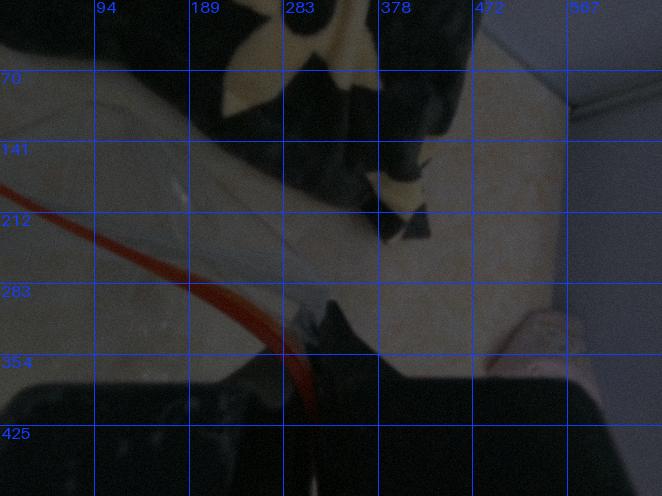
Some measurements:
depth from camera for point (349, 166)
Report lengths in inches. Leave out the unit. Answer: 12.4
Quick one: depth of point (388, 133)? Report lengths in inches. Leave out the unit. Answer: 11.2
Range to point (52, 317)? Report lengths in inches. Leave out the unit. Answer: 10.4
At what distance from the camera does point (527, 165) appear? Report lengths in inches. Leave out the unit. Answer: 22.5
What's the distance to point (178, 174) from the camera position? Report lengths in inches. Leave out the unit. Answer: 12.2
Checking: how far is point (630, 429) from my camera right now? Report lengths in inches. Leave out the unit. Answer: 20.6
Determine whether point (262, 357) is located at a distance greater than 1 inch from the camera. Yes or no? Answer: Yes.
